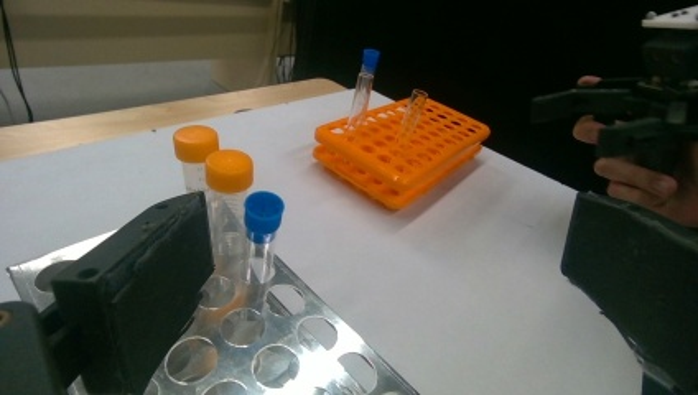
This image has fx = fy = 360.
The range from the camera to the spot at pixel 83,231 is 26.8 centimetres.
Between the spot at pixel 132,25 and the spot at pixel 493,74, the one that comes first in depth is the spot at pixel 493,74.
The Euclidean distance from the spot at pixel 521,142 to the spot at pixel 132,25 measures 145.0 centimetres.
